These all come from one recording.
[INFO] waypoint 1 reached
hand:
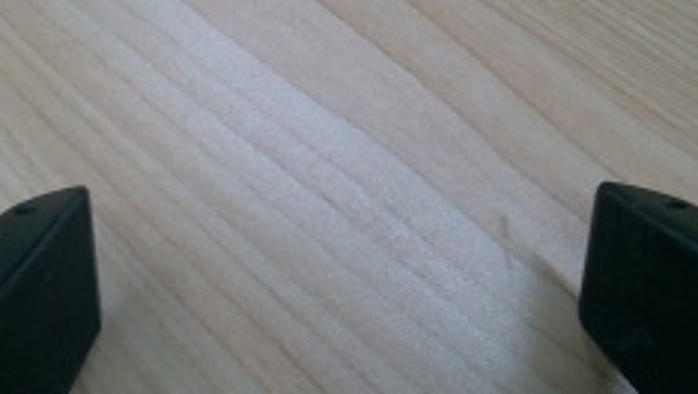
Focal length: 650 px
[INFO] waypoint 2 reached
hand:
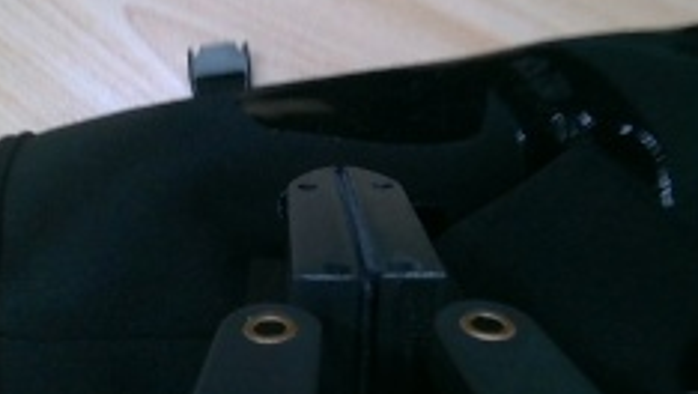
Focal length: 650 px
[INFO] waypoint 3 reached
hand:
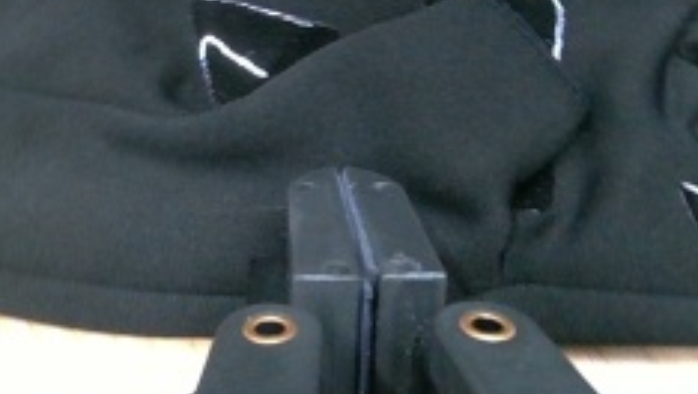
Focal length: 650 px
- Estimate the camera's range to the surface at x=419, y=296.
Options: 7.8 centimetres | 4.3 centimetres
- 7.8 centimetres
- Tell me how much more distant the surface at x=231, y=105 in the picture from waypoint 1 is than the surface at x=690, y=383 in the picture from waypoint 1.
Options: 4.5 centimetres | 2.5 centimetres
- 4.5 centimetres
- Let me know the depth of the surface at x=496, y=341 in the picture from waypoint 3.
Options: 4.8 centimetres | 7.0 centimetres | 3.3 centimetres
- 7.0 centimetres
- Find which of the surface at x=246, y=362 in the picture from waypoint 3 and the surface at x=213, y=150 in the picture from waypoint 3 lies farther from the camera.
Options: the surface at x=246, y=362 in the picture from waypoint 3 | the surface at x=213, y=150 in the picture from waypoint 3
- the surface at x=213, y=150 in the picture from waypoint 3
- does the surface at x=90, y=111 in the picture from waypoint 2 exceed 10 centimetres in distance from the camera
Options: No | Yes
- Yes
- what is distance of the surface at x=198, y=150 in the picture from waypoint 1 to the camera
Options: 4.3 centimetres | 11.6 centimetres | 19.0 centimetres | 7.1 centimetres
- 11.6 centimetres
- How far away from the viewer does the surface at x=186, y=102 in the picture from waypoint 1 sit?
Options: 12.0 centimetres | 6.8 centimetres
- 12.0 centimetres
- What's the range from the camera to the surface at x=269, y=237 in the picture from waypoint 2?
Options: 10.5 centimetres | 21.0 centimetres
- 10.5 centimetres
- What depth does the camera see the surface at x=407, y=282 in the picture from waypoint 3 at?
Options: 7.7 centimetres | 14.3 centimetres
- 7.7 centimetres
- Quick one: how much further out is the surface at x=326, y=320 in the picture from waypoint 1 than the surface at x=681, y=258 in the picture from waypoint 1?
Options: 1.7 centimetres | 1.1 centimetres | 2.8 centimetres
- 2.8 centimetres
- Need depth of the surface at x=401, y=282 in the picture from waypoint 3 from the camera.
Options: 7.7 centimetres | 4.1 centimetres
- 7.7 centimetres
